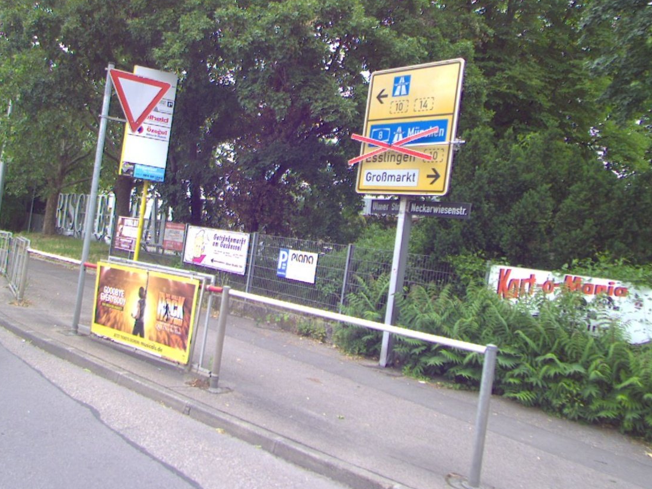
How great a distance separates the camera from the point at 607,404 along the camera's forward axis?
6497 mm

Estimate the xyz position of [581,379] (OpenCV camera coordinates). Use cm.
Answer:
(276, 141, 672)

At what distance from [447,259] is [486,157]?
1.86 meters

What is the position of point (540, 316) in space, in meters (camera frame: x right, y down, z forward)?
(2.63, 0.86, 7.59)

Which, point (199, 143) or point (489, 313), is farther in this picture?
point (199, 143)

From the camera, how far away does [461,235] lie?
8.38 meters

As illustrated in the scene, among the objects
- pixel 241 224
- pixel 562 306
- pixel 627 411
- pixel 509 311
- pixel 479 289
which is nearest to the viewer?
pixel 627 411

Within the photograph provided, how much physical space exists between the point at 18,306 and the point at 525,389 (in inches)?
295

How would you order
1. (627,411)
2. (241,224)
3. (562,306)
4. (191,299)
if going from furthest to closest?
1. (241,224)
2. (562,306)
3. (627,411)
4. (191,299)

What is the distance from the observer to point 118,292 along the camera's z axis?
6.67 m

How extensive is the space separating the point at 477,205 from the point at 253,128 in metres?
10.3

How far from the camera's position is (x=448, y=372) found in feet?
26.5

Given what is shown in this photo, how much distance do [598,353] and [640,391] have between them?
50cm

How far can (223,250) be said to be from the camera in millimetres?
12249

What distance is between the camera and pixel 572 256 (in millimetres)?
7989

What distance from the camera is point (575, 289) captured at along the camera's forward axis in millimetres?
7345

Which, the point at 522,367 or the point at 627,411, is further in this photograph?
the point at 522,367

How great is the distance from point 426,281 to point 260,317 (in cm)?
328

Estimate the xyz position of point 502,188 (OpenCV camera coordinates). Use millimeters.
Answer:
(2542, -789, 8829)

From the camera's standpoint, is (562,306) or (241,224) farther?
(241,224)

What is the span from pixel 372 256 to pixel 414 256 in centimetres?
68

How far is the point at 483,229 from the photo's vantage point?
8.60m

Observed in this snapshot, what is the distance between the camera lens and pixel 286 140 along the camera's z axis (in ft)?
47.7
